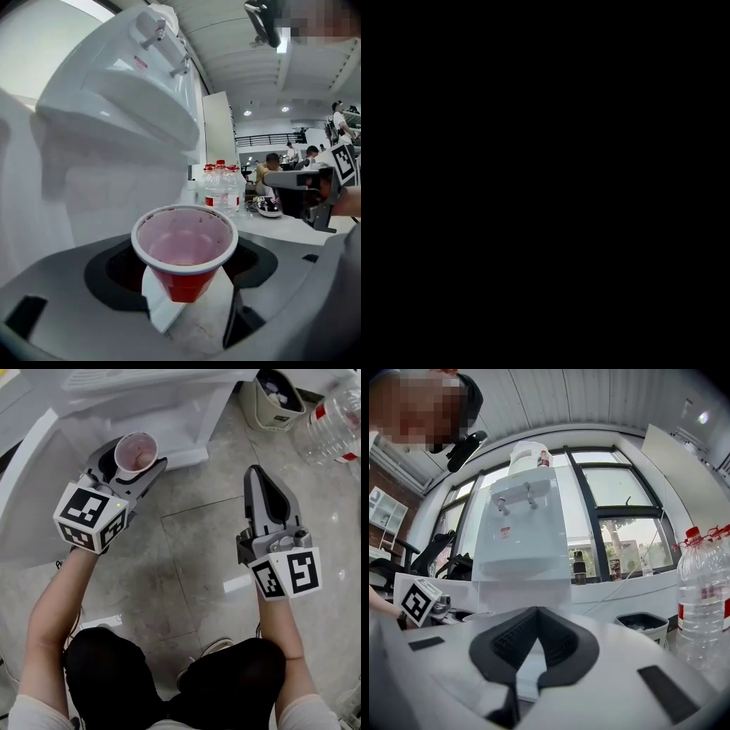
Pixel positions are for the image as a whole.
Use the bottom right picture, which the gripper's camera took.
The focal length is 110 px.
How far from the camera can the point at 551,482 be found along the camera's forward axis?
0.345 meters

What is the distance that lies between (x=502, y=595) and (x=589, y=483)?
1.385 metres

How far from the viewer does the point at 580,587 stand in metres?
0.531

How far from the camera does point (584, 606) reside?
0.494 m

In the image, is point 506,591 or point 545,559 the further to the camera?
point 506,591

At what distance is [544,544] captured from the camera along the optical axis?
29.4 centimetres

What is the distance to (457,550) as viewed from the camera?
1.113 meters

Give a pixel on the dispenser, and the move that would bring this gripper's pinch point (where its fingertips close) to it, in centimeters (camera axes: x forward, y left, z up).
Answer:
[522, 524], offset (23.6, 7.1, 13.9)

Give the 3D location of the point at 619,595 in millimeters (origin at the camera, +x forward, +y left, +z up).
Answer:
(481, -369, -236)

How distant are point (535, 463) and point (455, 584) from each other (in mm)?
642

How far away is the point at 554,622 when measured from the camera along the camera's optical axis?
0.078 metres

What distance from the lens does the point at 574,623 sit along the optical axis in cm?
7.0

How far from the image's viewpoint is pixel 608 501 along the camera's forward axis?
1021mm

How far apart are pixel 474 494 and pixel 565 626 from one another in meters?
2.118

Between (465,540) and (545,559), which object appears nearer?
(545,559)

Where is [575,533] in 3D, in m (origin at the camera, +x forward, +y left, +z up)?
(0.972, -0.238, 0.152)

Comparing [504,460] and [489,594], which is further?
[504,460]

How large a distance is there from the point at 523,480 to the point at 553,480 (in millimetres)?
114
